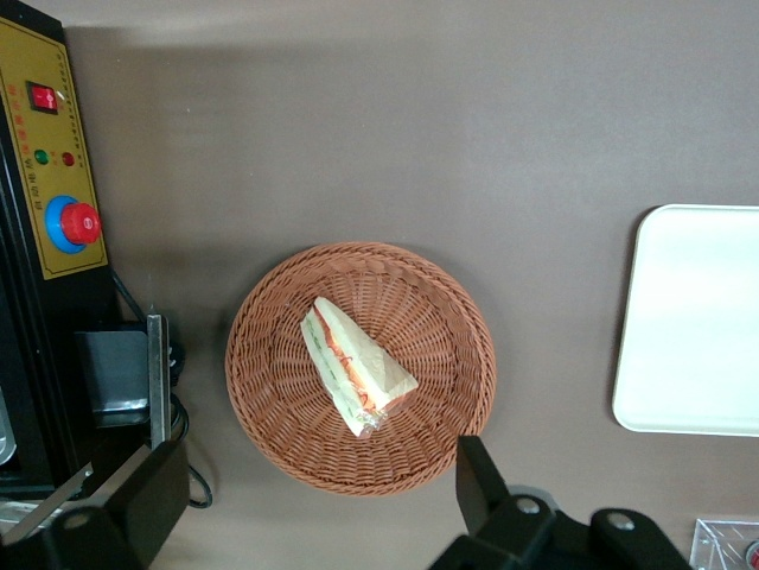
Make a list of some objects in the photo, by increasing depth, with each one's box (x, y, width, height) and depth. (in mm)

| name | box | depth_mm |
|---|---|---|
| wrapped sandwich | [301, 297, 116, 140] | 440 |
| black yellow control box | [0, 0, 141, 496] | 443 |
| brown wicker basket | [225, 242, 271, 253] | 523 |
| white tray | [613, 205, 146, 232] | 529 |

